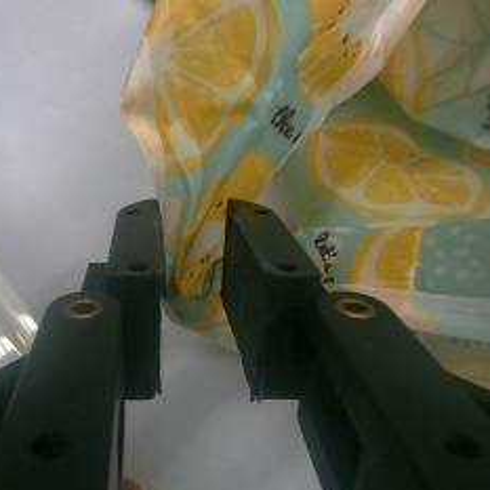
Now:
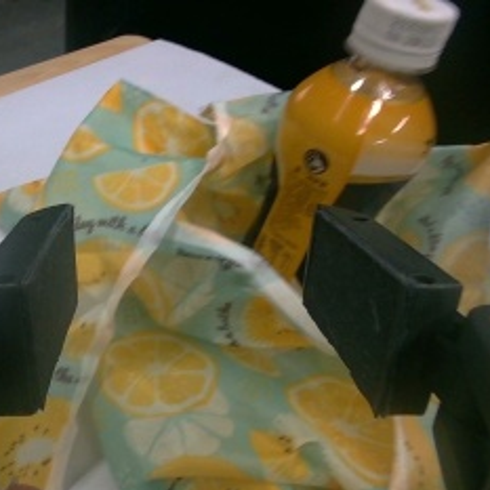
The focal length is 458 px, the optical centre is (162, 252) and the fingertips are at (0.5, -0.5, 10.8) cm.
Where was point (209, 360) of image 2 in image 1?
[469, 171]
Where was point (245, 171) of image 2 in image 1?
out of view
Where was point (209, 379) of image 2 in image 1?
[475, 191]
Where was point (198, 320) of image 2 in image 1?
[461, 109]
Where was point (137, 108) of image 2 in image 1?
out of view
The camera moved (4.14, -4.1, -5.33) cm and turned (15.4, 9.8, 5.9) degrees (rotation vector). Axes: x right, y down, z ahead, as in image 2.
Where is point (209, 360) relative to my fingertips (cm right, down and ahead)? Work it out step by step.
Same point in image 1: (469, 171)
Lens distortion: small
With the camera's turn undone = (469, 171) rotated by (-15.4, -9.8, -5.9) degrees = (359, 273)
Parallax in x = 359 - 209 = 150 px
Pixels from centre = 359 - 162 = 197 px
Depth = (focal length · move right - pixels from centre · move ahead) / parallax = (458 · 4.14 - 197 · (-5.33)) / 150 = (1896.12 - (-1050.01)) / 150 = 2946.13 / 150 = 19.6 cm
Right of the camera = (x - centre x) · depth / focal length = (209 - 162) · 19.6 / 458 = 2.0 cm
Down from the camera = (y - centre y) · depth / focal length = (360 - 252) · 19.6 / 458 = 4.6 cm
Offset = (right, down, depth) - fingertips = (2.0, 4.6, 19.6) - (0.5, -0.5, 10.8) = (1.5, 5.1, 8.8) cm
Between the fingers? no
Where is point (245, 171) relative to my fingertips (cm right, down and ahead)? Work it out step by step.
Same point in image 1: out of view, so can't triangulate
Depth ≈ 21.3 cm
Right of the camera = (x - centre x) · depth / focal length = (245 - 162) · 21.3 / 458 = 3.9 cm
Down from the camera = (y - centre y) · depth / focal length = (171 - 252) · 21.3 / 458 = -3.8 cm
Offset = (right, down, depth) - fingertips = (3.9, -3.8, 21.3) - (0.5, -0.5, 10.8) = (3.4, -3.3, 10.5) cm
Between the fingers? no
